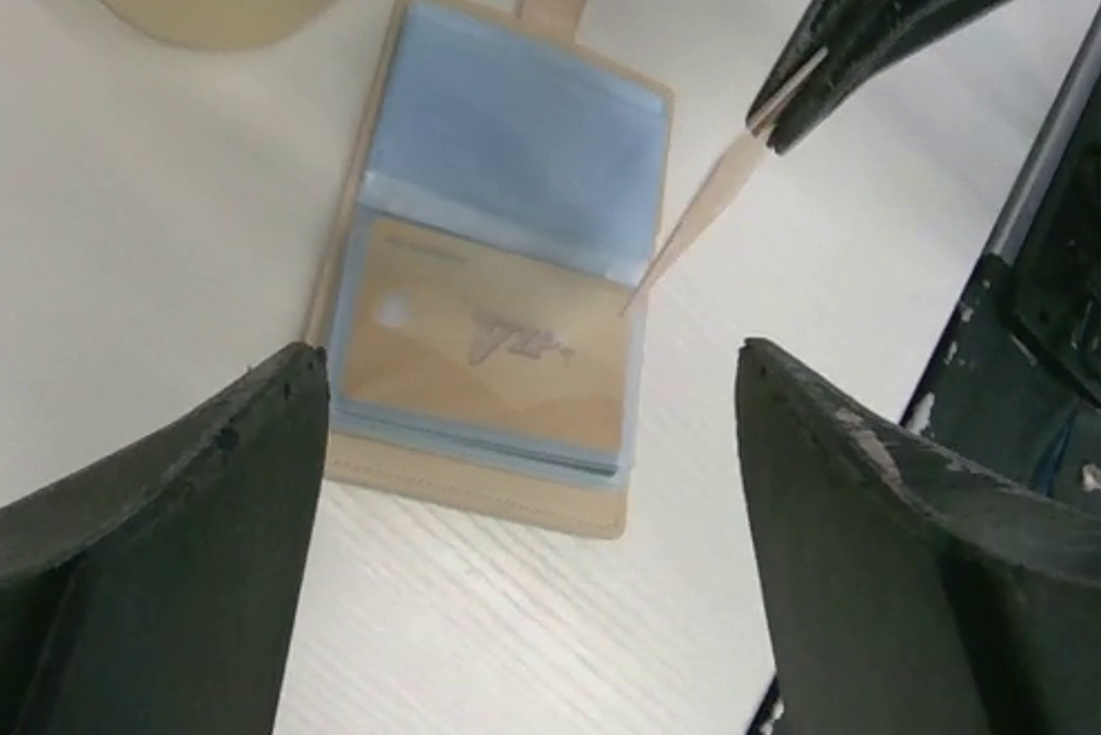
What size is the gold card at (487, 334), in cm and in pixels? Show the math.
Physical size ≈ 8.5 cm
Edge pixels: (355, 306), (626, 365)
Size in the image = √((626 - 355)² + (365 - 306)²) = 277 px
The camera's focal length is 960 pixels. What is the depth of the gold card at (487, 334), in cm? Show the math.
Distance = focal length · physical size / size in the image = 960 · 8.5 / 277 = 29.5 cm
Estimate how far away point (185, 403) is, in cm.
24.7
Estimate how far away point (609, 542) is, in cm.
28.5
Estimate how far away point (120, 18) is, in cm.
27.0
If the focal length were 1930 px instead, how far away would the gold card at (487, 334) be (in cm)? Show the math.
Distance = focal length · physical size / size in the image = 1930 · 8.5 / 277 = 59.2 cm
